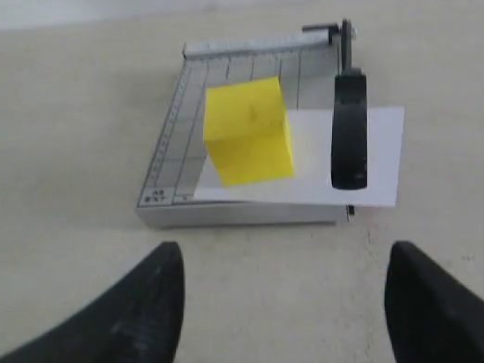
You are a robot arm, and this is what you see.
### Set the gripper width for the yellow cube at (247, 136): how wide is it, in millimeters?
My estimate is 63 mm.

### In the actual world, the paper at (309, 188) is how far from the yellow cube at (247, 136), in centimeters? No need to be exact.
I'd say 7 cm.

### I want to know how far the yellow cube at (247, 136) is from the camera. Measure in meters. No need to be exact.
Around 0.33 m.

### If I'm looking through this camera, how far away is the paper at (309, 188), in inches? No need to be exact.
14 in.

